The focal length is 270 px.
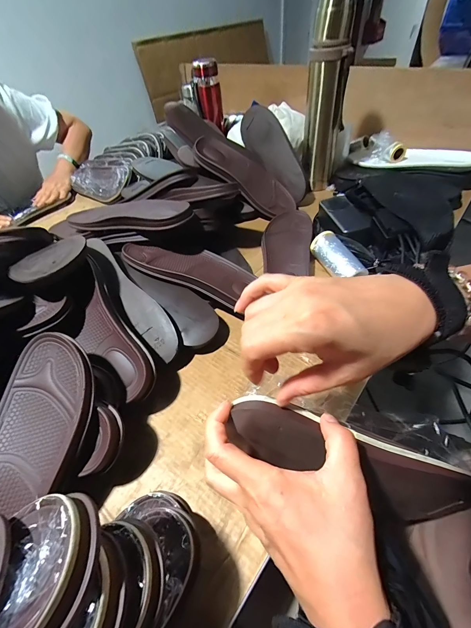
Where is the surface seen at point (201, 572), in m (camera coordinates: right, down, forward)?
(-0.031, 0.239, 0.238)

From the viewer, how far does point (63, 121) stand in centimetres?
91.8

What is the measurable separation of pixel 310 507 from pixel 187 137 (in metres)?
0.731

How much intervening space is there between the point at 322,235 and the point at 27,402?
0.492 m

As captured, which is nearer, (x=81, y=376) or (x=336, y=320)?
(x=336, y=320)

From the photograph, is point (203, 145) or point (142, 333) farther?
point (203, 145)

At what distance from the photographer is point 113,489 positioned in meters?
0.294

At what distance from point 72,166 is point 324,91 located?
751 mm

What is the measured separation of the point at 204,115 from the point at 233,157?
1.200ft

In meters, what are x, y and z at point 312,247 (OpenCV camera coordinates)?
(0.142, -0.118, 0.507)

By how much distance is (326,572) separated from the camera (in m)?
0.148

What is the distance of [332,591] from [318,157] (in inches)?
30.29

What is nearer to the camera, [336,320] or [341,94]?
[336,320]

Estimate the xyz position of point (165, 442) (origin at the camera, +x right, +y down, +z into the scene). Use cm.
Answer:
(-8.4, 15.7, 32.2)

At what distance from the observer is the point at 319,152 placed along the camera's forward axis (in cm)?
67.8

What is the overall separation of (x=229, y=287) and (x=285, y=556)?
0.326 meters

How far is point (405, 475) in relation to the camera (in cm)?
21.9

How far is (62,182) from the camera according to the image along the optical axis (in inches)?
33.66

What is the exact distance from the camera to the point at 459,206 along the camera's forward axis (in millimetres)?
604

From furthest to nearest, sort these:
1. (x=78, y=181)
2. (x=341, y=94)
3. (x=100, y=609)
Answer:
(x=78, y=181) → (x=341, y=94) → (x=100, y=609)

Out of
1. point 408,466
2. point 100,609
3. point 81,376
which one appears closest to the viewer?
point 100,609

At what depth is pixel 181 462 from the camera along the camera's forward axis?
30.3cm

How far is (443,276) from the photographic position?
184 mm
